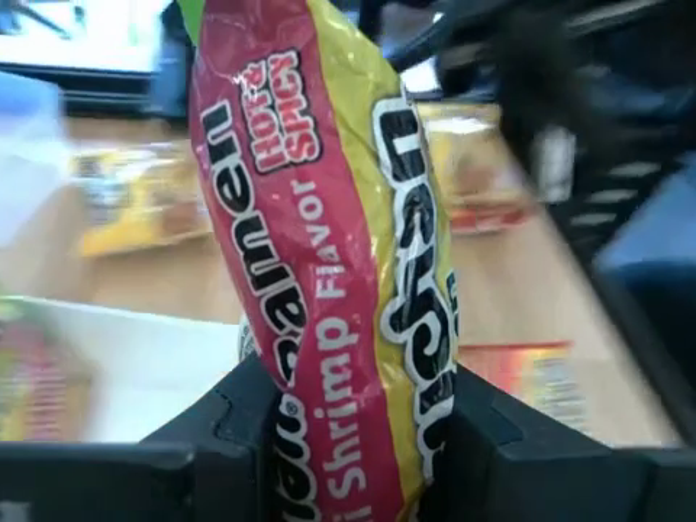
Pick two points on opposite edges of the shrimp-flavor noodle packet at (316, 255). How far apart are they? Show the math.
Real size: about 3.5 cm
Endpoints: (230, 275), (446, 225)
Apparent size = sqrt((446 - 230)^2 + (275 - 225)^2) = 222 px
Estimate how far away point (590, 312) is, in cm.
40.6
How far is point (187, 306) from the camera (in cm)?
36.3
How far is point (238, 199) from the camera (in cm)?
7.1
